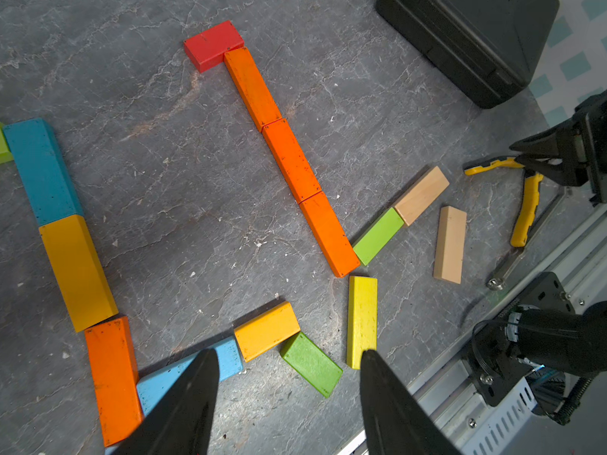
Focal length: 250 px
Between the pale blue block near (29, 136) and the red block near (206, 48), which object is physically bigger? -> the pale blue block
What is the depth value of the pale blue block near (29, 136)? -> 223 mm
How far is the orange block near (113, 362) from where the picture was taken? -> 212 mm
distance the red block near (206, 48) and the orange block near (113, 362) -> 302 mm
